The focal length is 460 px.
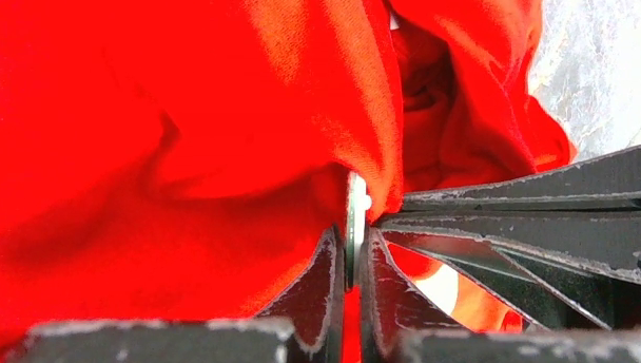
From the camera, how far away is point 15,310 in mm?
124

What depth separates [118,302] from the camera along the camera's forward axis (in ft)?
0.452

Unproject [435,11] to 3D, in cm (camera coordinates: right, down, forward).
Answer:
(4.2, -6.1, 16.0)

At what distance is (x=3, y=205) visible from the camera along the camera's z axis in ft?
0.399

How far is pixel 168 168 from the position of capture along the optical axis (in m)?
0.139

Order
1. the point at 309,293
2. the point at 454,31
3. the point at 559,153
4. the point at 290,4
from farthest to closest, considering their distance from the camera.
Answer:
1. the point at 559,153
2. the point at 454,31
3. the point at 290,4
4. the point at 309,293

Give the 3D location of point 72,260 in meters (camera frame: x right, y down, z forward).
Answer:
(-0.068, 0.022, 0.132)

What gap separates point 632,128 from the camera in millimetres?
387

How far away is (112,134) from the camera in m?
0.133

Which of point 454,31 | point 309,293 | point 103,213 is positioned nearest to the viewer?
point 309,293

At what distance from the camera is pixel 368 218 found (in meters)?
0.137

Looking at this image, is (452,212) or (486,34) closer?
(452,212)

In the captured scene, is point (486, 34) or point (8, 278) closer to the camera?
point (8, 278)

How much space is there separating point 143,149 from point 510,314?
234 millimetres

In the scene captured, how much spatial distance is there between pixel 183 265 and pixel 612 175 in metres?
0.126

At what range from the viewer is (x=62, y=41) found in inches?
4.99

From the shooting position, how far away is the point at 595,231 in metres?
0.112

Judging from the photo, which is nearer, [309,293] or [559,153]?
[309,293]

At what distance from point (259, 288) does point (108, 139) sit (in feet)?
0.214

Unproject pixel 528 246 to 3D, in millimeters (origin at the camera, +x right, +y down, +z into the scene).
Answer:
(57, 18, 120)

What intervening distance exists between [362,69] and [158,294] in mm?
91

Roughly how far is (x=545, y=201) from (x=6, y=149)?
14.3cm

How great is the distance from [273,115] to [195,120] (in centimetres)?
2.3
